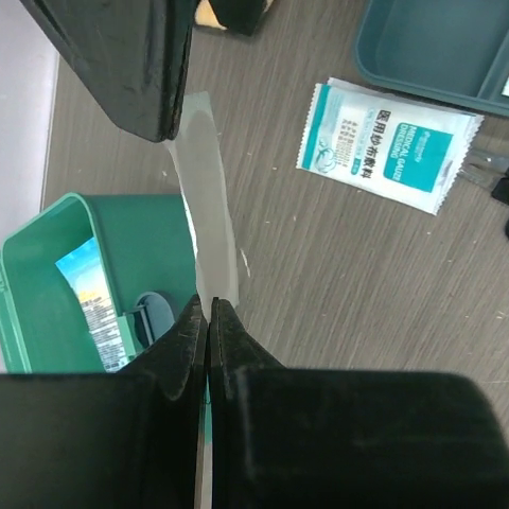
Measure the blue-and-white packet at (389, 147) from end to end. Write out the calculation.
True span ≈ 10.3 cm
Edge pixels: (306, 127), (460, 165)
Span in pixels = √((460 − 306)² + (165 − 127)²) = 159 px
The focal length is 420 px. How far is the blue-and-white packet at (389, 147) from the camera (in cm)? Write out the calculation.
Depth = focal length × true span / span in pixels = 420 × 10.3 / 159 = 27.2 cm
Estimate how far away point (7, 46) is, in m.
0.47
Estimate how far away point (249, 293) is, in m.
0.36
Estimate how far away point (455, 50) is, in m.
0.24
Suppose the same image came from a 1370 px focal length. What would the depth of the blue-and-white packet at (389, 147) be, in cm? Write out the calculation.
Depth = focal length × true span / span in pixels = 1370 × 10.3 / 159 = 88.7 cm
